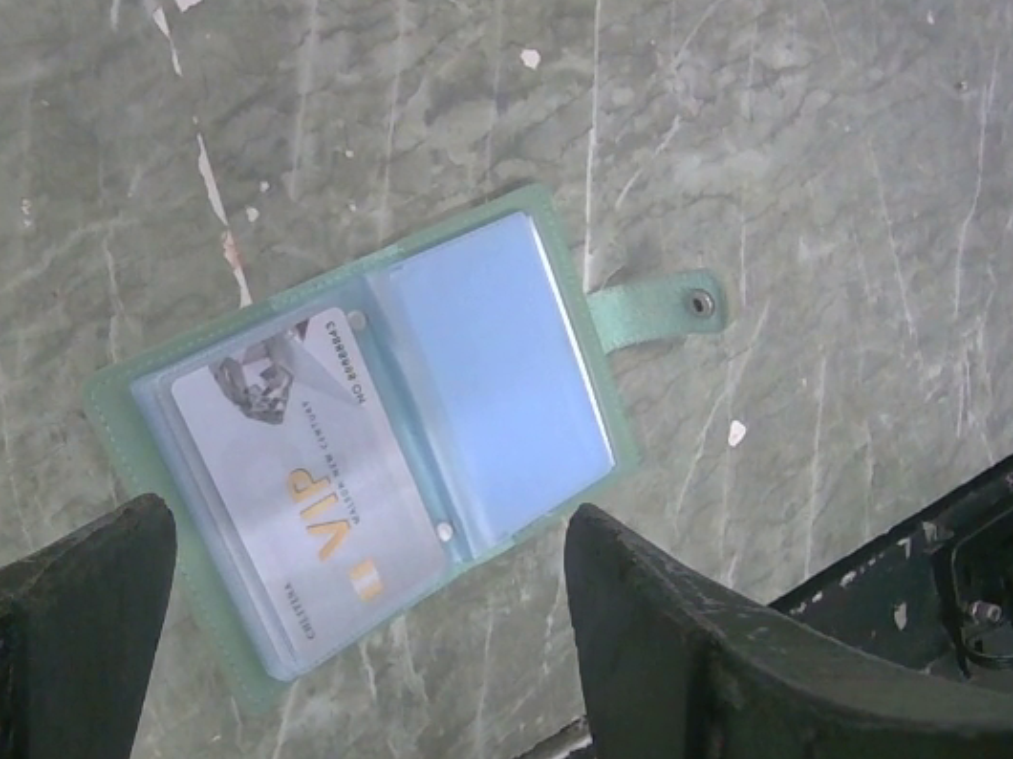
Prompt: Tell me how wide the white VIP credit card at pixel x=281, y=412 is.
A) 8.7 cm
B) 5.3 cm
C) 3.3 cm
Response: B

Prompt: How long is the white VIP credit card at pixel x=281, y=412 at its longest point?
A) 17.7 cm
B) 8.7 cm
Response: B

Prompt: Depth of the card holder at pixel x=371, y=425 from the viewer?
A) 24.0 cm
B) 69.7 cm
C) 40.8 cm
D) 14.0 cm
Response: A

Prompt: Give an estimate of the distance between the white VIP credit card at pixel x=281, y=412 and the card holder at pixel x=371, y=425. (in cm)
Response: 2.8 cm.

